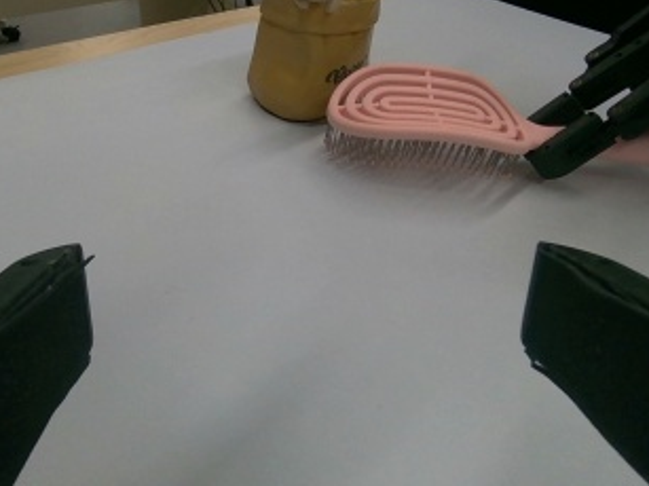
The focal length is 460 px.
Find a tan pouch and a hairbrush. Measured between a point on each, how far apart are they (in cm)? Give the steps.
Tan pouch: at (311, 41), depth ≈ 28.0 cm
Hairbrush: at (415, 115), depth ≈ 27.1 cm
Offset across the image ≈ 7.7 cm
Depth offset = 28.0 - 27.1 = 0.9 cm
Total distance = √(offset across the image² + depth offset²) = √(7.7² + 0.9²) = 7.8 cm
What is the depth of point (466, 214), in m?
0.256
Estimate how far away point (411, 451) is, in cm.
15.6
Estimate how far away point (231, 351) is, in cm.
18.0
